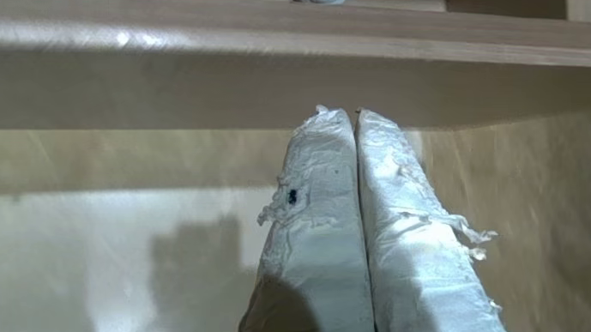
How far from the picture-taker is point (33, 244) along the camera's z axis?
21.60 inches

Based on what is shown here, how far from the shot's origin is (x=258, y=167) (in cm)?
61.1

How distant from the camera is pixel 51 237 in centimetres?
55.4

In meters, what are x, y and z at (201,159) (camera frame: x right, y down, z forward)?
(-0.101, -0.007, 0.595)

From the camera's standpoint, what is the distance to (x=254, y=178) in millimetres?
608

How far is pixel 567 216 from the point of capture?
1.389 feet

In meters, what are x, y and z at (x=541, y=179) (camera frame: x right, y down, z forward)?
(0.205, 0.011, 0.453)

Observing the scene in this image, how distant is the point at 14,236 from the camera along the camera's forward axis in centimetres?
54.5

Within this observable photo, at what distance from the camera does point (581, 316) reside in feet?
1.349

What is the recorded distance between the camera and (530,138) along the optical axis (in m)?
0.468

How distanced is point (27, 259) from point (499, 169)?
0.464 metres

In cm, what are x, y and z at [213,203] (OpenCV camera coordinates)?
(-8.8, 4.1, 59.6)

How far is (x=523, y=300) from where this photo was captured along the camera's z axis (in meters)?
0.480
